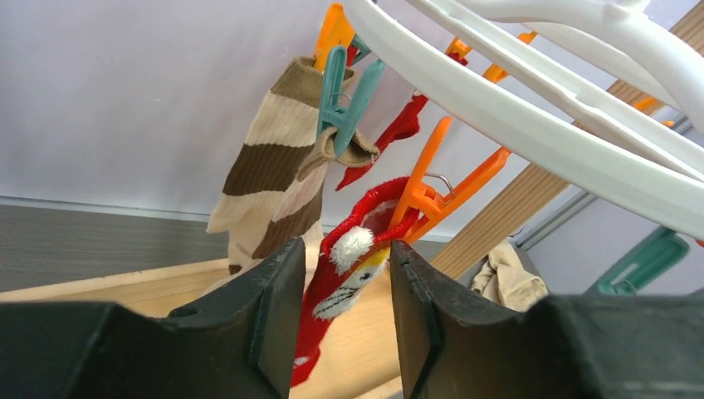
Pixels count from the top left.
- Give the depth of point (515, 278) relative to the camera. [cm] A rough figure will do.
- around 77 cm
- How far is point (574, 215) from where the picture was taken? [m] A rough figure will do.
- around 0.87 m
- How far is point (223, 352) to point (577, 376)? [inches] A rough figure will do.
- around 2 in
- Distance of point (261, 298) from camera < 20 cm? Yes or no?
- yes
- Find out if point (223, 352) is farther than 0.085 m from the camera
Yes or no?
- no
